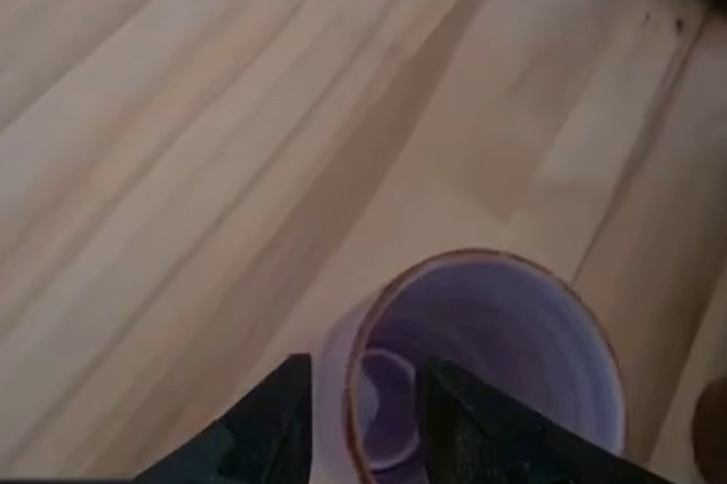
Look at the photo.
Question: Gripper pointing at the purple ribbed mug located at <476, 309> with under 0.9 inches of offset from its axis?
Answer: No.

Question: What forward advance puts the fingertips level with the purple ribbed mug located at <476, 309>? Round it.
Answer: 6 centimeters in the pointing direction.

